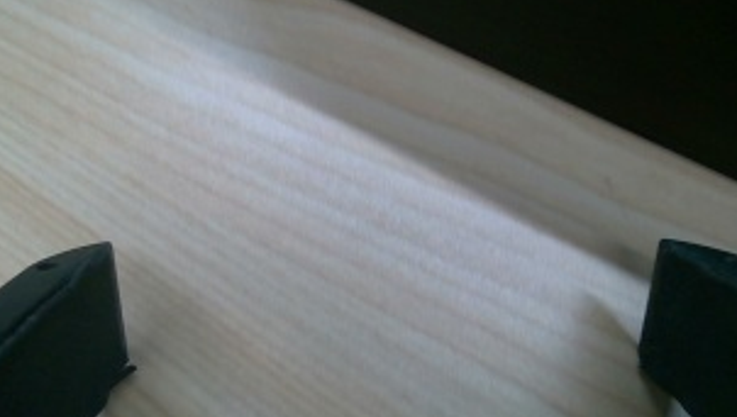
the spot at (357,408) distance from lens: 3.6 inches
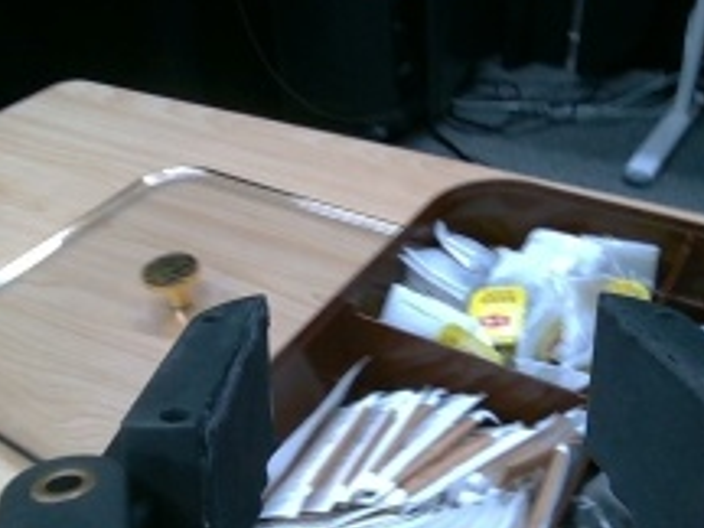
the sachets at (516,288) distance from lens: 13.3 inches
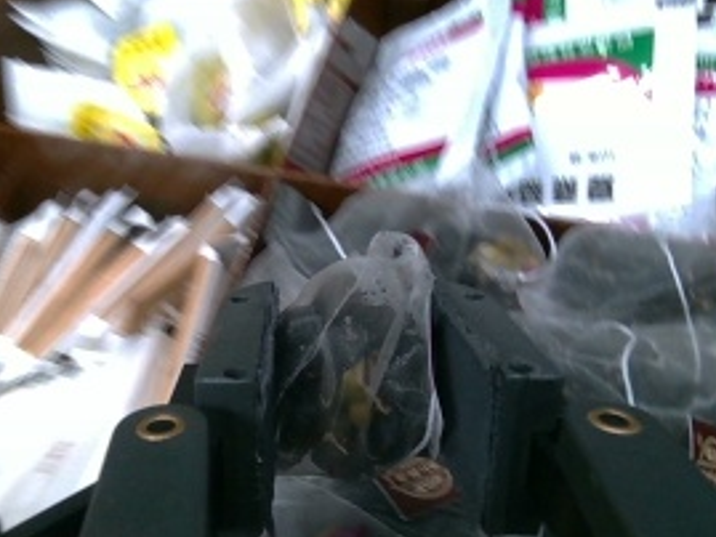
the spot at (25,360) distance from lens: 6.0 inches
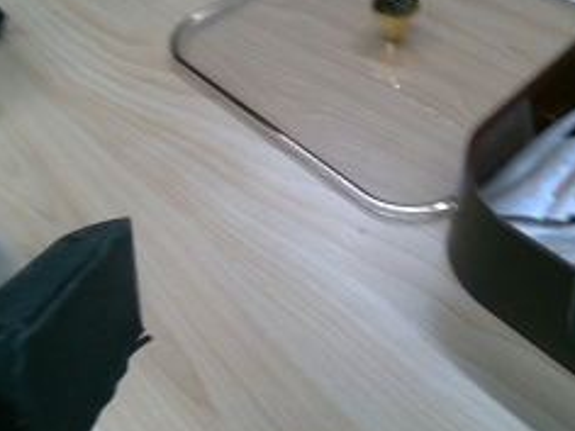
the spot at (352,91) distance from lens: 13.4 inches
